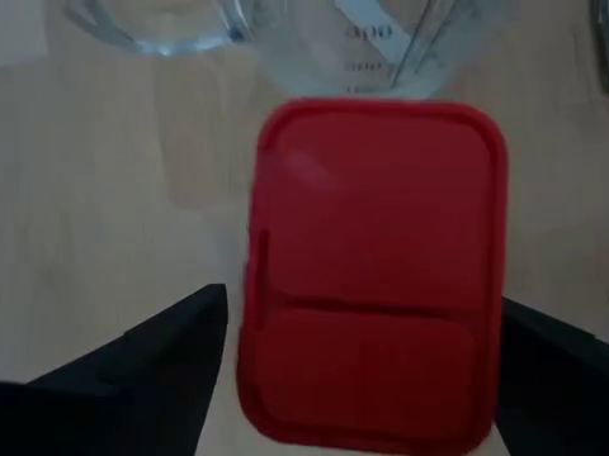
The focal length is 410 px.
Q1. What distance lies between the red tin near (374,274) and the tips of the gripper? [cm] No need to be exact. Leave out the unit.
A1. 4

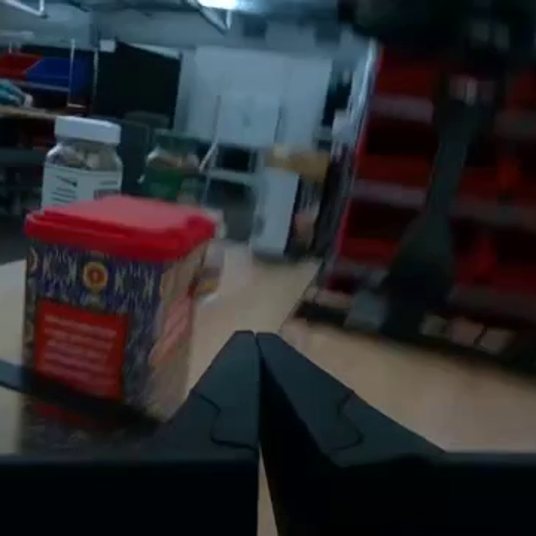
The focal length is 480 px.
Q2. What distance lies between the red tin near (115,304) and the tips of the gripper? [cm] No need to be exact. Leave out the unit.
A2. 5

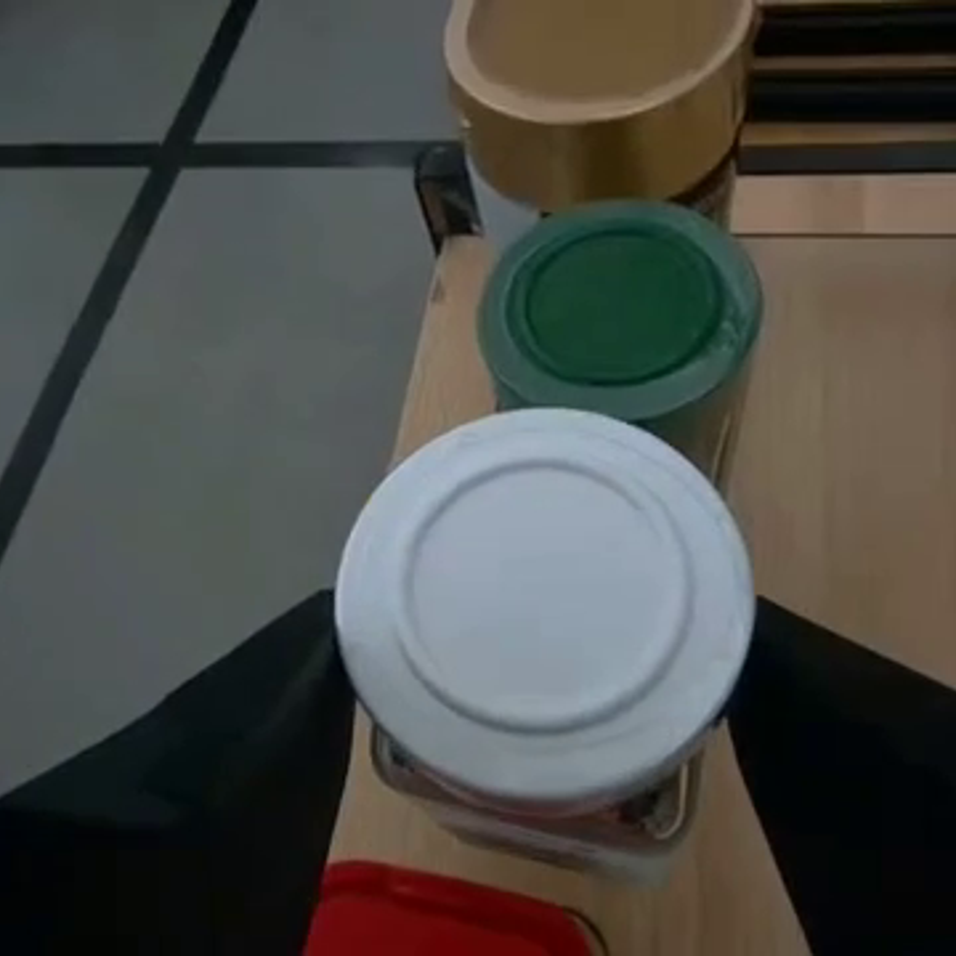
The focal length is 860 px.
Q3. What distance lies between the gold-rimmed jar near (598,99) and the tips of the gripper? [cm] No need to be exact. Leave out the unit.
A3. 10

